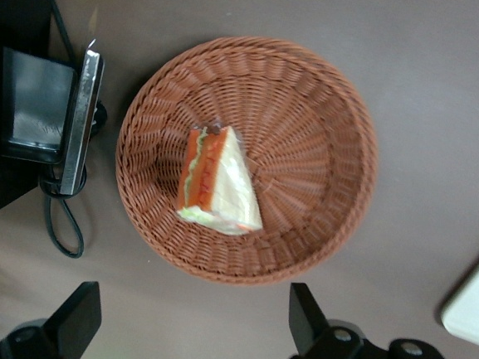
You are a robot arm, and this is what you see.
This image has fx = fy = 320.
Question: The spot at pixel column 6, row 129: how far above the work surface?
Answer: 0.074 meters

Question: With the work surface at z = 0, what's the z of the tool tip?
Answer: 0.263 meters

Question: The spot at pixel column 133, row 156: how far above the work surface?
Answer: 0.046 meters

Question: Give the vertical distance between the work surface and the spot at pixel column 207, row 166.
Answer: 0.086 meters

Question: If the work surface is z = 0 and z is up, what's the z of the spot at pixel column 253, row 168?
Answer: 0.020 meters

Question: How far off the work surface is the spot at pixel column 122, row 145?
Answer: 0.052 meters

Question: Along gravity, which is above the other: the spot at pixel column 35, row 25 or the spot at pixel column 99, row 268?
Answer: the spot at pixel column 35, row 25

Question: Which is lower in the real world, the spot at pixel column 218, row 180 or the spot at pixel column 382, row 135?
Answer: the spot at pixel column 382, row 135

